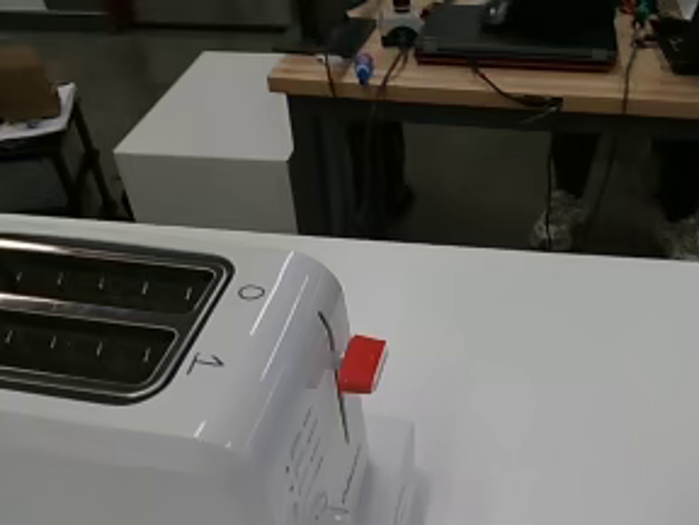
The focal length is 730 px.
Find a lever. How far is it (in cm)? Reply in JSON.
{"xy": [362, 363], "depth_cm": 39.3}
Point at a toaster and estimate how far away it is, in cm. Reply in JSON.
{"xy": [158, 402], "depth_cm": 31.7}
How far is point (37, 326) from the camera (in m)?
0.373
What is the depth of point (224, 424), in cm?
31.0
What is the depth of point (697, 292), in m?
0.717
